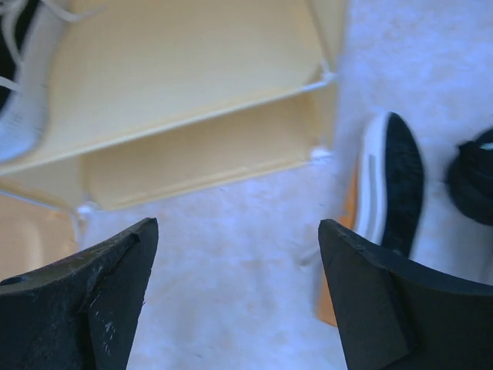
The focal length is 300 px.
<question>Taking x to grow rightward, would the offset dx = x_centre - x_object for the black-and-white shoe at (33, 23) be negative or positive?
A: positive B: negative</question>
<answer>A</answer>
<question>Suppose the gripper picks items starting from the bottom of the frame and working up. Which of the black-and-white shoe or the black sneaker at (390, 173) does it pick first?
A: the black-and-white shoe B: the black sneaker</question>
<answer>B</answer>
<question>If the black-and-white shoe swapped spots with whatever lies at the centre of the frame, would the centre item head right or left?
A: left B: right</question>
<answer>A</answer>
<question>In top-left-origin pixel coordinates, is the y of the black sneaker minus the y of the black-and-white shoe positive or negative?
A: negative B: positive</question>
<answer>B</answer>
